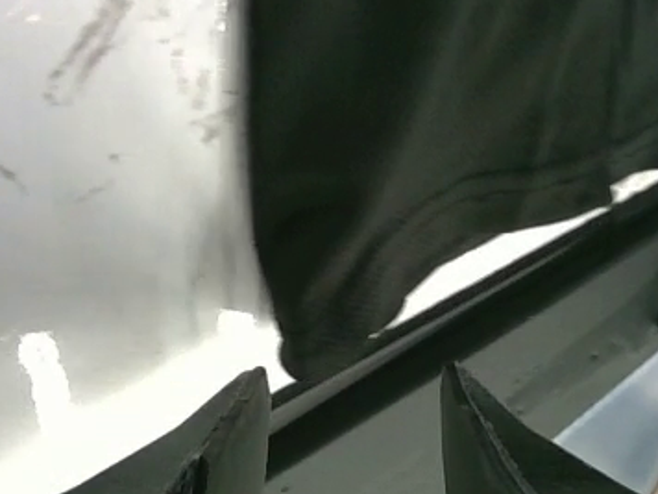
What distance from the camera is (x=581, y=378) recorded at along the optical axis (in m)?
0.356

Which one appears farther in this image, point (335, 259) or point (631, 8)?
point (631, 8)

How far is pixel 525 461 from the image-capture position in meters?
0.093

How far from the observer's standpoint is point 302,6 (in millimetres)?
129

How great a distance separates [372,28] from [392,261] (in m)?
0.058

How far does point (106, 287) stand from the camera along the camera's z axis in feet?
0.438

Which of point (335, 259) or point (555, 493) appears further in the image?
point (335, 259)

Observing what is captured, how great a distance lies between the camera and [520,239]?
0.787ft

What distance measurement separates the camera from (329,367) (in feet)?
0.595

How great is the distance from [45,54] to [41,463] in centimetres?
8.2

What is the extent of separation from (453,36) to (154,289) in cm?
7.7

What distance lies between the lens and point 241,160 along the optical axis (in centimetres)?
14.1

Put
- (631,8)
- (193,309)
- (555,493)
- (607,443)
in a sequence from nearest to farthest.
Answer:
1. (555,493)
2. (193,309)
3. (631,8)
4. (607,443)

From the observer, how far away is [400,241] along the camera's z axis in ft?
0.571

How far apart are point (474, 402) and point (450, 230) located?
7.4cm

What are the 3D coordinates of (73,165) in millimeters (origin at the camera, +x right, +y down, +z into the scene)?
(-41, -13, 117)

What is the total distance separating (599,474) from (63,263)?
0.091m

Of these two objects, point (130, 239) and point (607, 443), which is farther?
point (607, 443)

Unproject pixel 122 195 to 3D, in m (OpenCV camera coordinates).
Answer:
(-0.035, -0.009, 0.126)

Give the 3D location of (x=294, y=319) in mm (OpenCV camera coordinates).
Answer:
(-8, 17, 165)

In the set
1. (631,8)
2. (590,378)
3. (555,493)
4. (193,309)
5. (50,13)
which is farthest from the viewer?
(590,378)

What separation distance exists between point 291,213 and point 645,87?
14.6 cm

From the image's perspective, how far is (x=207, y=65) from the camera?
0.411 feet
